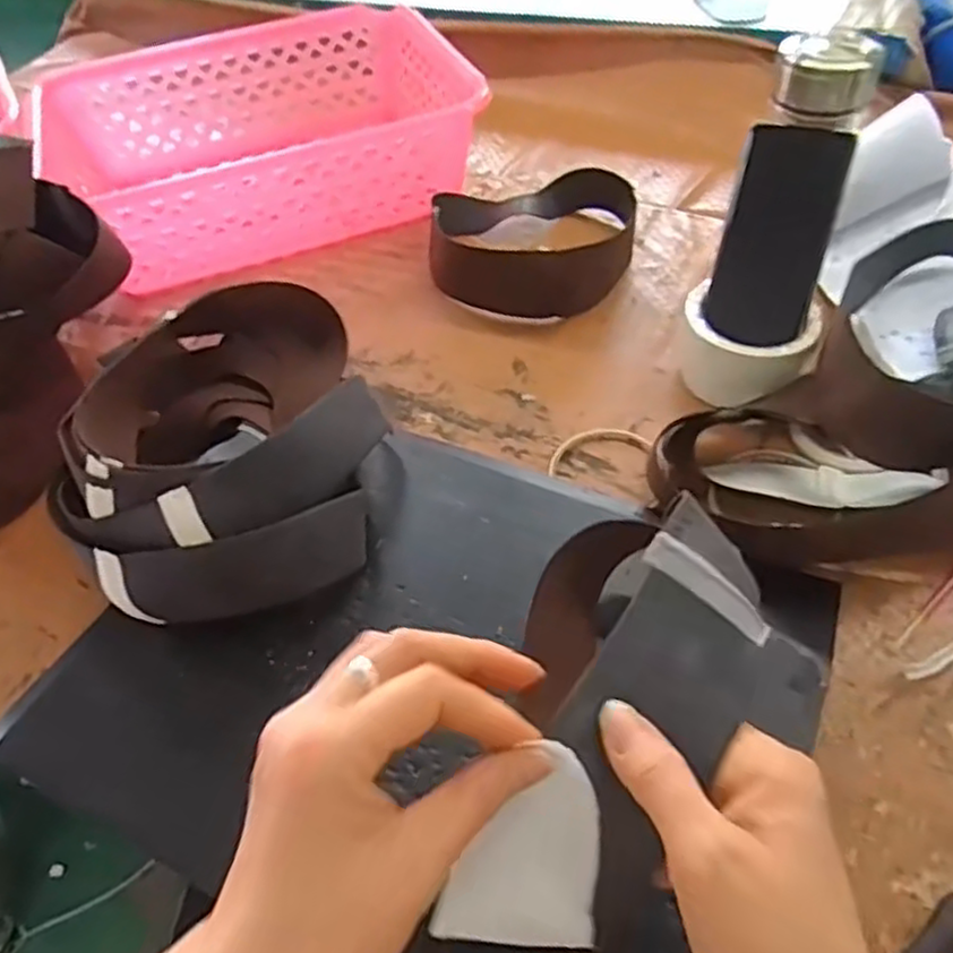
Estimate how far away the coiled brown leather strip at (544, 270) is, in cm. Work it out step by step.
Edge pixels: (428, 245), (633, 245)
True size ≈ 18.7 cm
Size in the image = 633 - 428 = 205 px
Focal length ≈ 780 px
Depth = focal length × true size / size in the image = 780 × 18.7 / 205 = 71.2 cm
